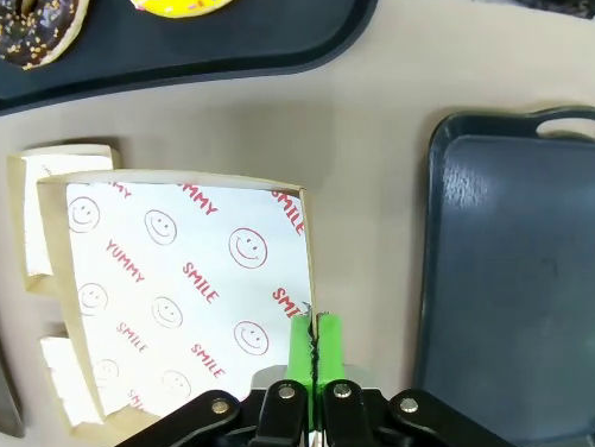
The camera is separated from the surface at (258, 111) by 0.356 m.
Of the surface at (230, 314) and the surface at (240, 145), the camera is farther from the surface at (240, 145).
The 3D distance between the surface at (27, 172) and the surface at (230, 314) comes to 0.347 m.
